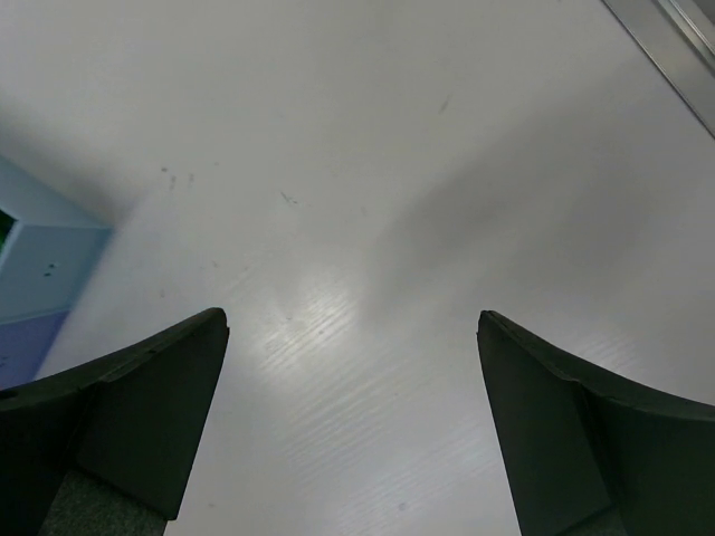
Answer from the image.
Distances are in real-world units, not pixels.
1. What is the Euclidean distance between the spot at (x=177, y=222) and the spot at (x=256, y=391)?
5.3 in
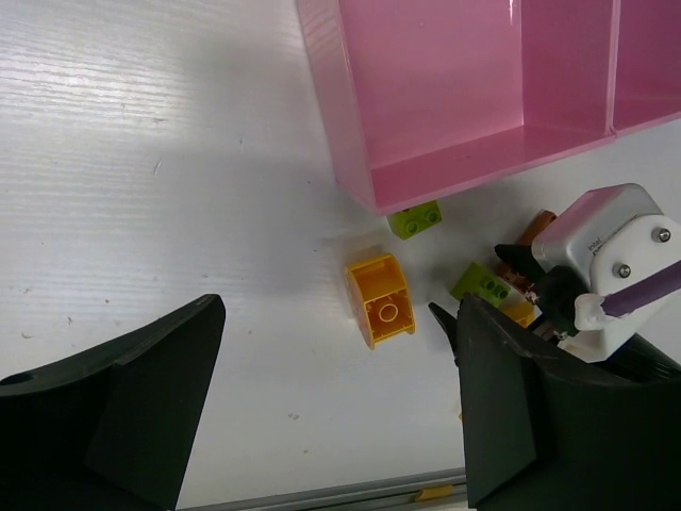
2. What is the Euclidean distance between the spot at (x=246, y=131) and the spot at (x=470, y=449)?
8.0 in
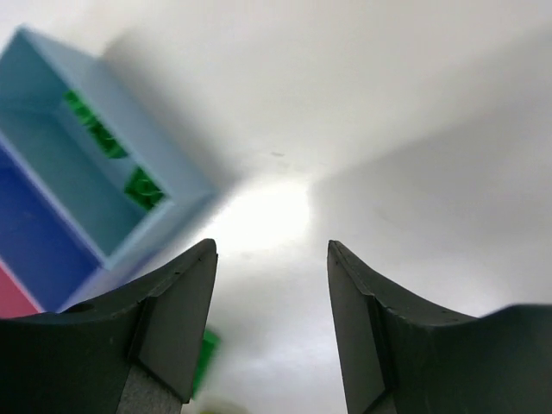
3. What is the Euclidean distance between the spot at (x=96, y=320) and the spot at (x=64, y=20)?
13.9 in
